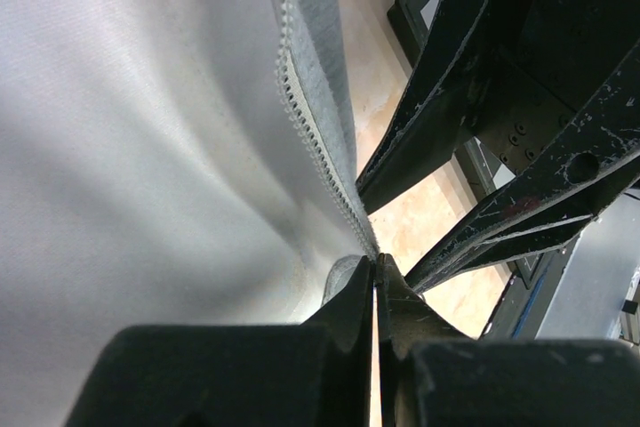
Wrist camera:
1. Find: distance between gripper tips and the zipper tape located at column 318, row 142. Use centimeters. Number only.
5.5
